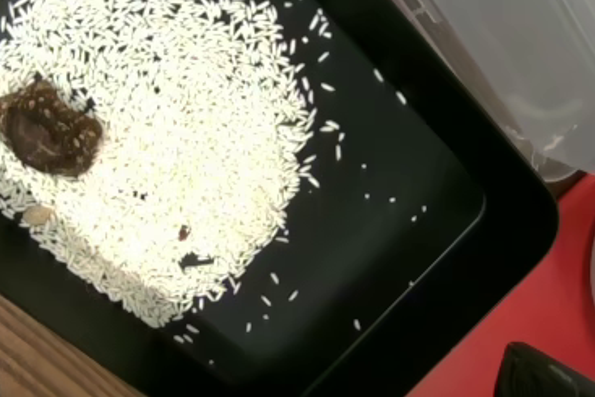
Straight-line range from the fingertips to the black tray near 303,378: 202 mm.
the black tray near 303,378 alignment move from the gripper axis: Right 31 mm, down 145 mm.
